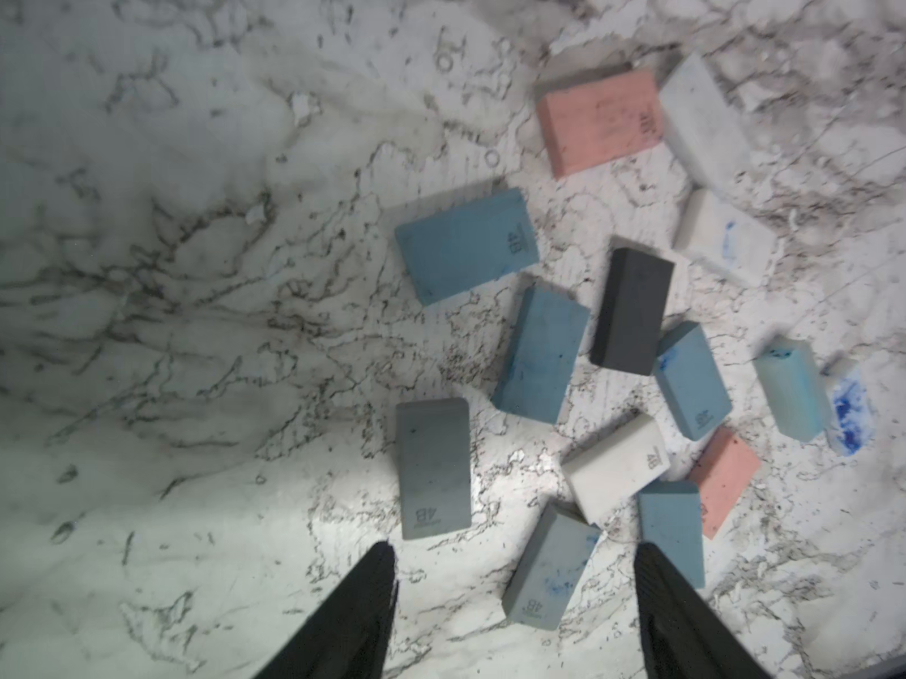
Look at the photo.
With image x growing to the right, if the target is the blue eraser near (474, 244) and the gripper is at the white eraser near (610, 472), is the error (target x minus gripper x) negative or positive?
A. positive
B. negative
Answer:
B
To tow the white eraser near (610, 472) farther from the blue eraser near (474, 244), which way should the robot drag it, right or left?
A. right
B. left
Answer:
A
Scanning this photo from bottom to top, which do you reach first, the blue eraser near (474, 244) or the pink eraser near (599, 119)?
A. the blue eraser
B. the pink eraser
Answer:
A
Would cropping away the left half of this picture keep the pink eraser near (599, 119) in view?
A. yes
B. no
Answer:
A
